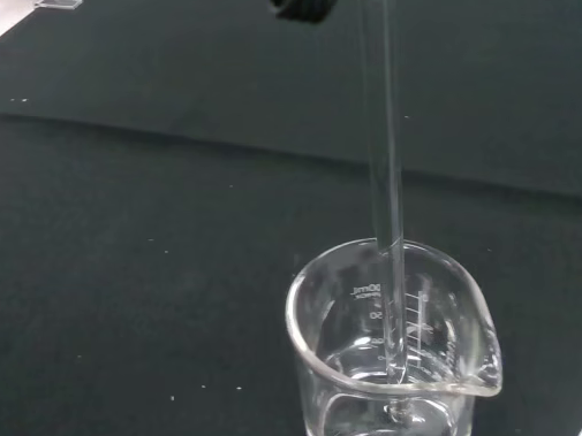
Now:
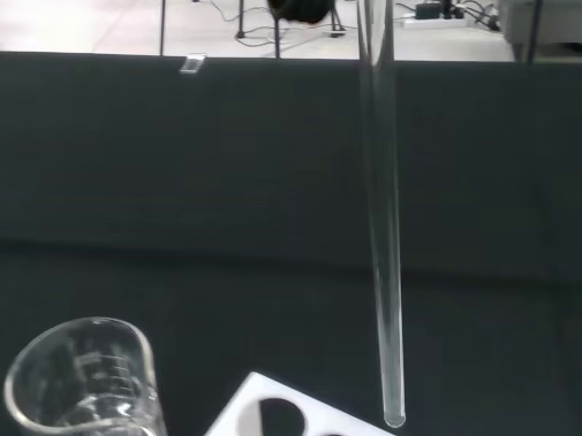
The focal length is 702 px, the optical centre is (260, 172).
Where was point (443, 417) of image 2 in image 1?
out of view
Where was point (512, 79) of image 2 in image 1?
out of view
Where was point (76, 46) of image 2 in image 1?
out of view
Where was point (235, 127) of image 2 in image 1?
[487, 40]
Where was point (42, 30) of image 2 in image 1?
out of view
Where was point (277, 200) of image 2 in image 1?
[555, 130]
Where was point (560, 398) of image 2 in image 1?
out of view
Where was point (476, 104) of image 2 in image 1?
out of view
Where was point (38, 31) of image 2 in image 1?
out of view
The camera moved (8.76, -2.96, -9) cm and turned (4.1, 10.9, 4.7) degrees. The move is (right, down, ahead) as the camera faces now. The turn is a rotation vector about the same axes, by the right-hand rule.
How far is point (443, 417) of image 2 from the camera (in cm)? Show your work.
In image 1: out of view, so can't triangulate
Estimated depth: about 41.7 cm
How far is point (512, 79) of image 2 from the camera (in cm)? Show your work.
In image 1: out of view, so can't triangulate
Estimated depth: about 74.3 cm
